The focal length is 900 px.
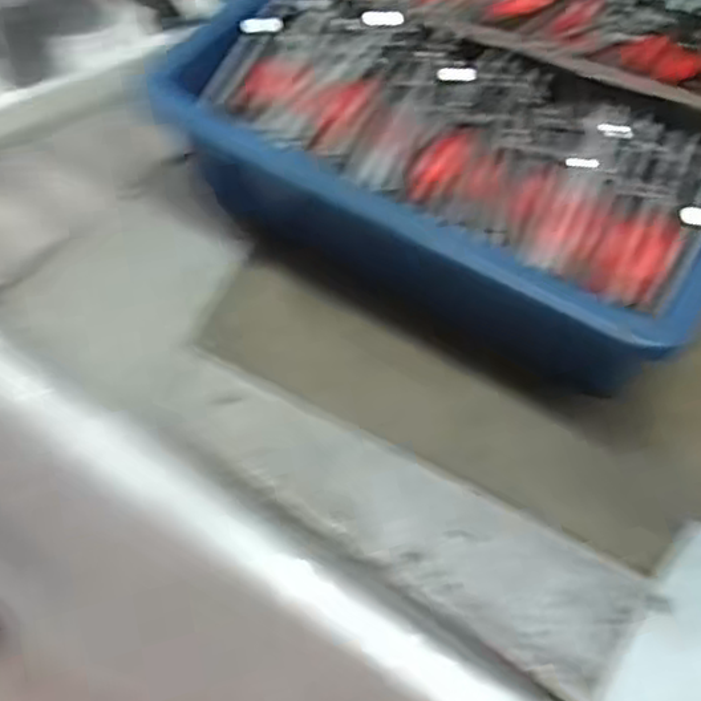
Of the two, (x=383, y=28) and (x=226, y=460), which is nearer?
(x=226, y=460)

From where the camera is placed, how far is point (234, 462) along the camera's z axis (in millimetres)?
412

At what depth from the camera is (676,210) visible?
403 mm

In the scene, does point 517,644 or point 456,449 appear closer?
point 517,644

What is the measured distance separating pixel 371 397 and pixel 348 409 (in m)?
0.012

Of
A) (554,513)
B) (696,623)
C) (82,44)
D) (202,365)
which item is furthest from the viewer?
(82,44)

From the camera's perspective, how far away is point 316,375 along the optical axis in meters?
0.441

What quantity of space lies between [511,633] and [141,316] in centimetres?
22.7

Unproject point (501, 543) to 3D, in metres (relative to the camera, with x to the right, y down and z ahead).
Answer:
(0.065, 0.082, 0.392)

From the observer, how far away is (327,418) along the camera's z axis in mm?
427

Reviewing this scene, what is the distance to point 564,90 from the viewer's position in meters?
0.435

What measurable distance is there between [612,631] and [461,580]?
64 mm

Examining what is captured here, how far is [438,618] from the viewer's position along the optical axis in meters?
0.375

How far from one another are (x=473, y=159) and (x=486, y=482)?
0.502 ft

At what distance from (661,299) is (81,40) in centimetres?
35.6

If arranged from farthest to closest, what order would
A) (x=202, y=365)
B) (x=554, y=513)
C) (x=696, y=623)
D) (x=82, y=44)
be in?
(x=82, y=44) > (x=202, y=365) > (x=554, y=513) > (x=696, y=623)

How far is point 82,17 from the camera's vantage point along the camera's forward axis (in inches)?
20.89

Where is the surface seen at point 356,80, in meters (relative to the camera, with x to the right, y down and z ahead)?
(0.003, -0.137, 0.451)

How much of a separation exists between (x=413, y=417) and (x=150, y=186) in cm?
19.2

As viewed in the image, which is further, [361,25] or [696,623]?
[361,25]

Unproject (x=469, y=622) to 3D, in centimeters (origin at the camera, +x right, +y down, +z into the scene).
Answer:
(4.9, 10.9, 37.3)

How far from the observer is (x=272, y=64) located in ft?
1.523

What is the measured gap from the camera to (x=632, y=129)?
41.5 cm
